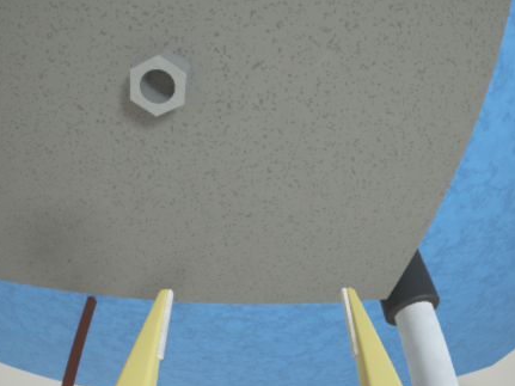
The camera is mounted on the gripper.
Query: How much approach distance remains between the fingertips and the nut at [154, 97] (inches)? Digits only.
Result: 5
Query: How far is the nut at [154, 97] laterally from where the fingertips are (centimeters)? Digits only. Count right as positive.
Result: -7
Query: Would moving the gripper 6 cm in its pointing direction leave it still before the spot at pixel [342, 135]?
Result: Yes.
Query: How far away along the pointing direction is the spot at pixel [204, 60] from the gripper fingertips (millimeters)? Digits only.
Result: 137
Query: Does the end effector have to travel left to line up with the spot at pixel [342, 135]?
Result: No.
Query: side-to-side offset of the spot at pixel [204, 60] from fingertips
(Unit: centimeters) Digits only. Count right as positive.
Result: -3
